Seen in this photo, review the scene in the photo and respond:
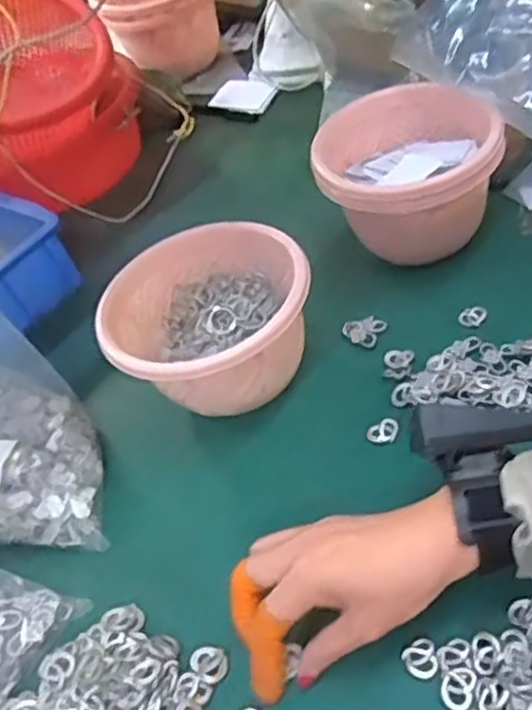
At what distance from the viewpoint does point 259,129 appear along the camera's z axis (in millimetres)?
830

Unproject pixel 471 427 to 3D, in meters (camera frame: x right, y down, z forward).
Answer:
(0.115, 0.041, 0.385)

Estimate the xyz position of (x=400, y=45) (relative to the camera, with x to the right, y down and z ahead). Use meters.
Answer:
(0.106, -0.238, 0.556)

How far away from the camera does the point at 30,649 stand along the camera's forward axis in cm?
45.3

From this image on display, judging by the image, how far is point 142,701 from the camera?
15.77 inches

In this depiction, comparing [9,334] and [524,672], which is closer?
[524,672]

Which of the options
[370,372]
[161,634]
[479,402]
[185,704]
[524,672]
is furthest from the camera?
[370,372]

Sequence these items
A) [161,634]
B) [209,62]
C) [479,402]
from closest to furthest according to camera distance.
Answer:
[161,634]
[479,402]
[209,62]

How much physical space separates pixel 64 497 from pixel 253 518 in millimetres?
131

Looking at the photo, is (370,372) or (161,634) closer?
(161,634)

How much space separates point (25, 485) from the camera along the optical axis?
521 millimetres

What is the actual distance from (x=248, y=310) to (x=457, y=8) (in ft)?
0.898

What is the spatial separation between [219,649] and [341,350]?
242 millimetres

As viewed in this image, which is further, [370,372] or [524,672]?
[370,372]

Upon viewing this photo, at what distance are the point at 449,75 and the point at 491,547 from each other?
1.222 feet

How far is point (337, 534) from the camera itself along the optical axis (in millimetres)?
378

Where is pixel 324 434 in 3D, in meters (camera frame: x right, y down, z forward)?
(0.043, 0.058, 0.508)

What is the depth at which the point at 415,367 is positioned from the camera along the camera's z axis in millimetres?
528

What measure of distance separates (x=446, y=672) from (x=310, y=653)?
0.246 ft

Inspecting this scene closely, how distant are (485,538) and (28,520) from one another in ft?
1.025

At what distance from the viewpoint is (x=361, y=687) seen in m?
0.380

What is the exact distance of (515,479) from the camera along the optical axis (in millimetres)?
352

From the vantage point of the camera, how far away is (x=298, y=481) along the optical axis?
18.73 inches
